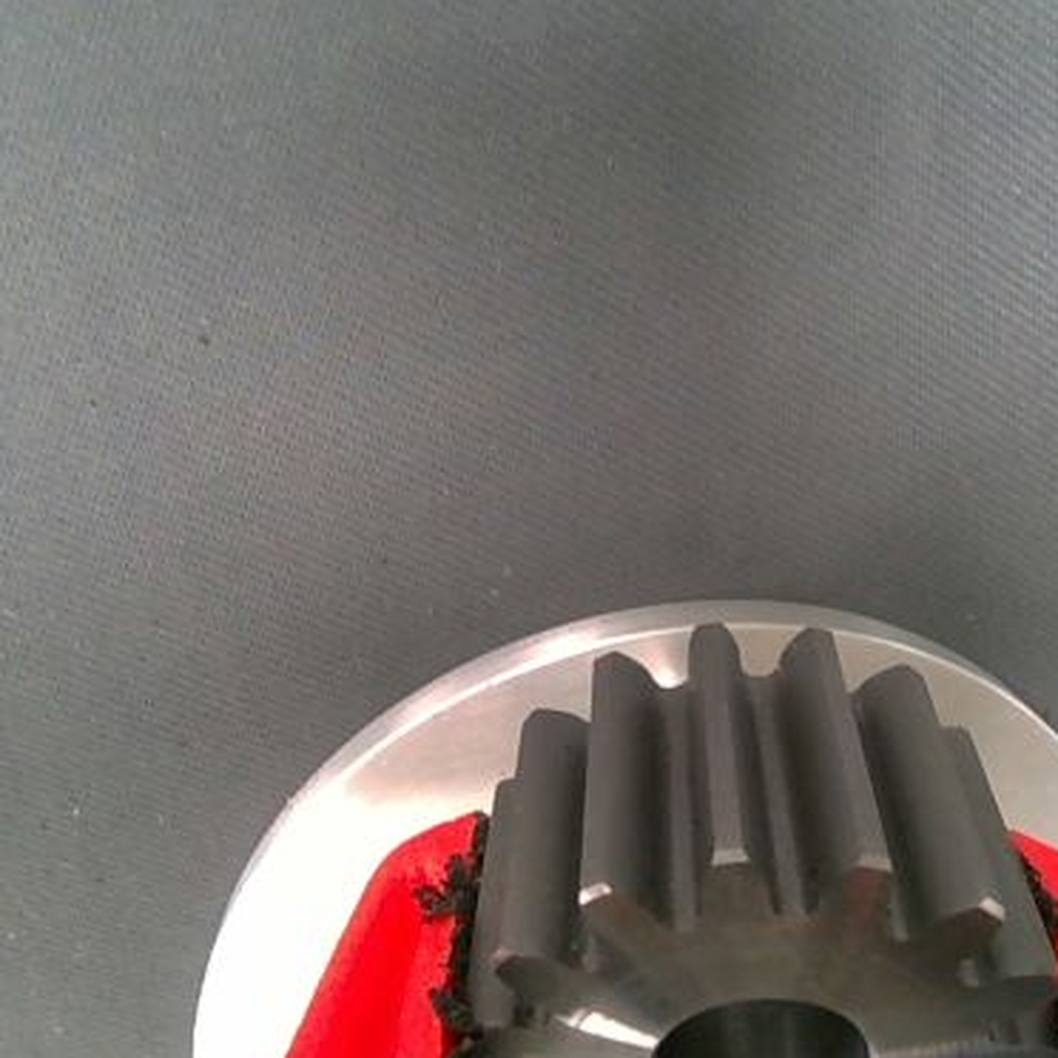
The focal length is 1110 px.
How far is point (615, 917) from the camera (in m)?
0.070
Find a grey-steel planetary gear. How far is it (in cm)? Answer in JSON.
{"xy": [763, 962], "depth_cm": 7.2}
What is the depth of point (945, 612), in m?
0.139
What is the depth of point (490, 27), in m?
0.105
